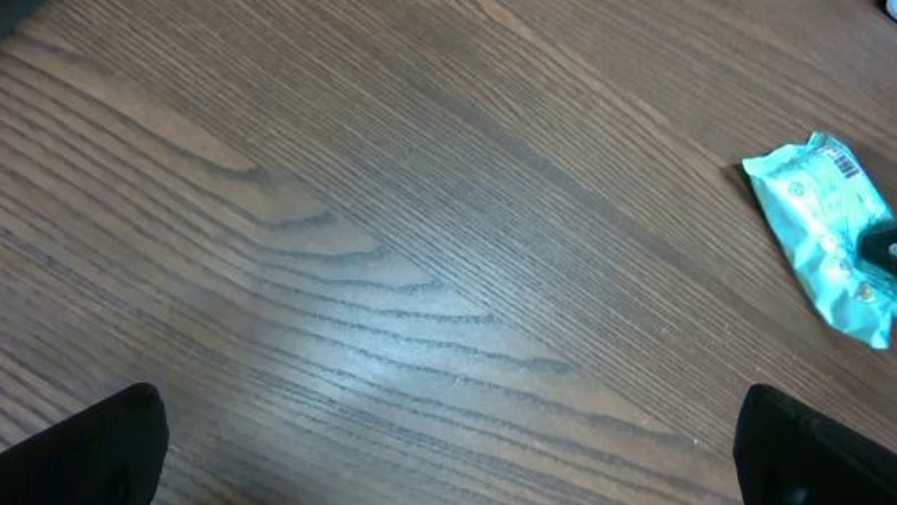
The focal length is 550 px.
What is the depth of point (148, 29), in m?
0.255
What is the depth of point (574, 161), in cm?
30.4
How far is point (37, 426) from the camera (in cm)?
20.9
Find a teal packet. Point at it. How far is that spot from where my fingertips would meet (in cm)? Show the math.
Where the fingertips would meet: at (435, 416), depth ~ 9.5 cm
Teal packet: at (825, 205), depth ~ 32.0 cm
Ahead = object depth - fingertip depth = 32.0 - 9.5 = 22.5 cm
Right of the fingertips ~ 22.9 cm
Down from the fingertips ~ -4.5 cm
Total distance = sqrt(ahead**2 + right**2 + down**2) = sqrt(22.5**2 + 22.9**2 + (-4.5)**2) = 32.4 cm
